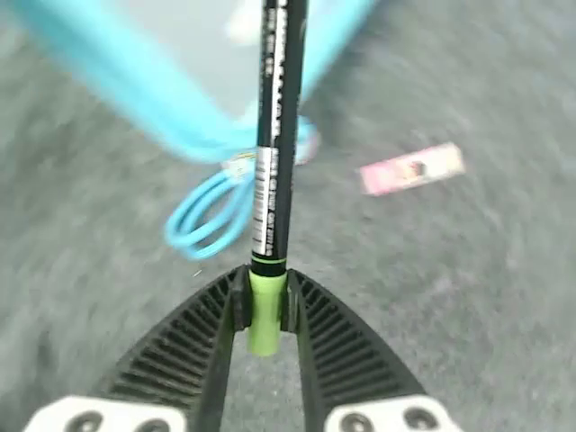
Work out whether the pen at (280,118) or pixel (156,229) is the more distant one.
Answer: pixel (156,229)
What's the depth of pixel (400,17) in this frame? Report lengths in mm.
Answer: 247
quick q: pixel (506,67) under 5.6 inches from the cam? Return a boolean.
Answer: false
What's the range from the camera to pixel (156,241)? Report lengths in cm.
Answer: 22.8
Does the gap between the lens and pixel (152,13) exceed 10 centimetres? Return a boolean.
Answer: true
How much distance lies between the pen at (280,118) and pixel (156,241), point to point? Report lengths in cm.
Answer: 15.0
